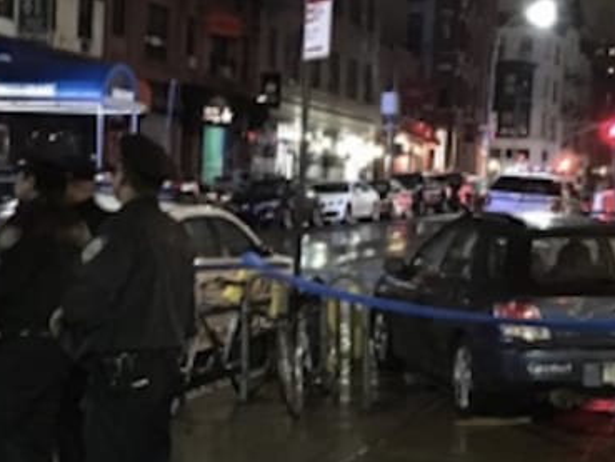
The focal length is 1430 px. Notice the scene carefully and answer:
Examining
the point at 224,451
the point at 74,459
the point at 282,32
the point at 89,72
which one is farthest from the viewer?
the point at 282,32

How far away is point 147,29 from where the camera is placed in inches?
1813

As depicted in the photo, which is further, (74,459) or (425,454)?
(425,454)

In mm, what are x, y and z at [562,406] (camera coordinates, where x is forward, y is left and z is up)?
(11257, -1989, -1366)

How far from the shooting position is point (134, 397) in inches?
229

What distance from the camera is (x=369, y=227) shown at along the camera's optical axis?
40898 mm

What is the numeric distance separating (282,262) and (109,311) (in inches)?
261

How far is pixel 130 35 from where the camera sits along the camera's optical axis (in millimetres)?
44617

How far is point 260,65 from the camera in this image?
57048 mm

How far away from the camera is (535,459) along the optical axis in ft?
30.8

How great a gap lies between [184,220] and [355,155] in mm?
57604

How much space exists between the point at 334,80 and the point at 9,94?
114ft

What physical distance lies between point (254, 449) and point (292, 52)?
5210 cm

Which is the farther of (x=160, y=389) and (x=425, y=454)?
(x=425, y=454)

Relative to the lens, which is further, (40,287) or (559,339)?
(559,339)

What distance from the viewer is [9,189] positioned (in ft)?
80.8

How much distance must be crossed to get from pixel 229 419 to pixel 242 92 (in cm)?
4426

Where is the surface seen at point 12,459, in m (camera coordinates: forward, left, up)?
(6.51, 1.34, -1.04)

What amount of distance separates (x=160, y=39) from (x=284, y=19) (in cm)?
1268

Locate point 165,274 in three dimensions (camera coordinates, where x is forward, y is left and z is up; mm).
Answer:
(5907, 585, -179)

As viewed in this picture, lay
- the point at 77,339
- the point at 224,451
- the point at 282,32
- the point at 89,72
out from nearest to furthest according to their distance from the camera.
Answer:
the point at 77,339 → the point at 224,451 → the point at 89,72 → the point at 282,32

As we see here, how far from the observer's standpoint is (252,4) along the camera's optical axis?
55306 mm

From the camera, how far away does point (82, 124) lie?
39.3 meters
